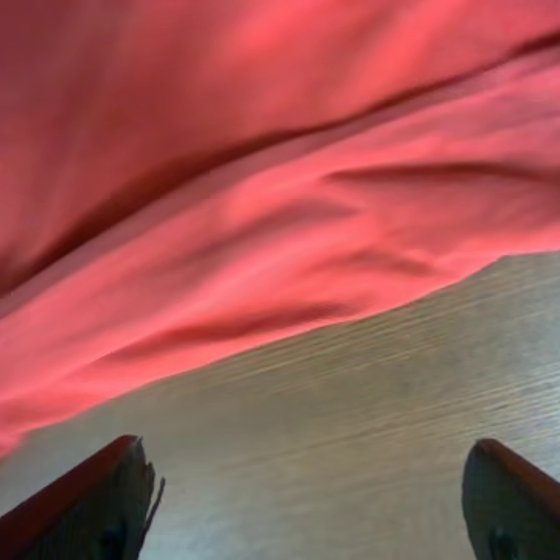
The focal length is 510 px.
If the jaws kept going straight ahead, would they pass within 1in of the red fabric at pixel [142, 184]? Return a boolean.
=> false
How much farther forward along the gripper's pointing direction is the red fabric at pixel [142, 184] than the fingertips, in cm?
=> 15.3cm
